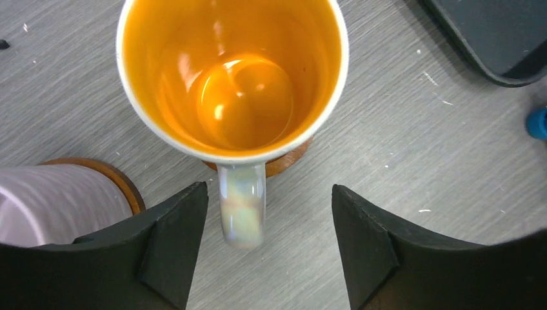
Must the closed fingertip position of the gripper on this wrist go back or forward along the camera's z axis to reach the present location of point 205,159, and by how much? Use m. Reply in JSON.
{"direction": "back", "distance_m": 0.048}

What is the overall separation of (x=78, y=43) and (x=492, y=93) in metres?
0.35

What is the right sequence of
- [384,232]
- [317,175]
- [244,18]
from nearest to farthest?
1. [384,232]
2. [244,18]
3. [317,175]

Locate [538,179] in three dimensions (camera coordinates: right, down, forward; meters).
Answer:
(0.234, 0.020, 0.244)

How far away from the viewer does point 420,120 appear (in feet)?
0.79

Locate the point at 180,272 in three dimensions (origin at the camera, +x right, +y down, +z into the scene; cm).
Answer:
(-3.7, 4.6, 11.1)

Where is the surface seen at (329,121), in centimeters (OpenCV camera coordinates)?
(4.7, -3.0, 23.5)

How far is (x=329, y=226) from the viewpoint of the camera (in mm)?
234

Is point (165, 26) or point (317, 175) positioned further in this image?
point (317, 175)

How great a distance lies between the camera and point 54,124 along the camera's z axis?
0.22 metres

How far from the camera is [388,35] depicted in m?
0.24

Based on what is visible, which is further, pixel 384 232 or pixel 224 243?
pixel 224 243

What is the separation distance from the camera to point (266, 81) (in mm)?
217

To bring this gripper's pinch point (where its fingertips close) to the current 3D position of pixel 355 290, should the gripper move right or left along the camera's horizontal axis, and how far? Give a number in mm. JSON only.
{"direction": "right", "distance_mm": 35}

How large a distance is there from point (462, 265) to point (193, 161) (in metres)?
0.21

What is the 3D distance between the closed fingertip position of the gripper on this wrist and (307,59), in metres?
0.07

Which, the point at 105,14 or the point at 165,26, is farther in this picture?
the point at 105,14

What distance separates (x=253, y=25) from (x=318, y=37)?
0.06 m

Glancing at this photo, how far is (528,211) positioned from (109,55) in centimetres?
38.2

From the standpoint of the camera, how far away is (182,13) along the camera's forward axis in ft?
0.42

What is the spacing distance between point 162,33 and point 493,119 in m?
0.27

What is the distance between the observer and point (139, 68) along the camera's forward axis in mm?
110

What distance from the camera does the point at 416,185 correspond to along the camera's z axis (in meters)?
0.24

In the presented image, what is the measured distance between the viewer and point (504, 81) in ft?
0.72

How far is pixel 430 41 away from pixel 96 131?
292mm

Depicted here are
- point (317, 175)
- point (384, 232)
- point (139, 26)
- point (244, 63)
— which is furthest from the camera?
point (317, 175)

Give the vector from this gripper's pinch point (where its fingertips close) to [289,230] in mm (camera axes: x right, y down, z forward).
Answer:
(16, 43, 82)
